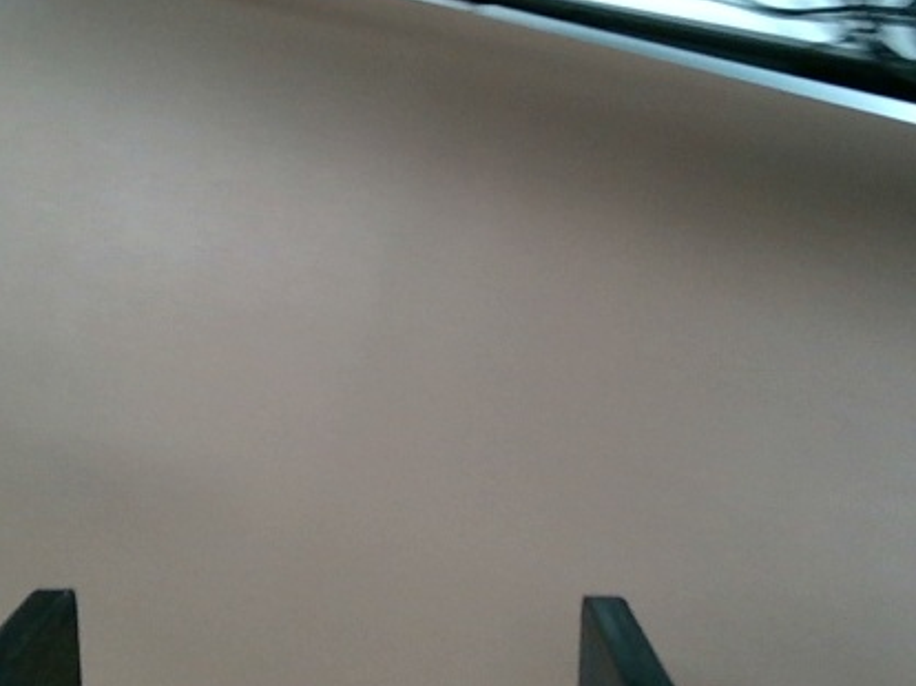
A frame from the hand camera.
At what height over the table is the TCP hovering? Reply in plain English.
The drop is 0.367 meters.

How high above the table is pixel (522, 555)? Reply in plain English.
It's 0.000 meters up.

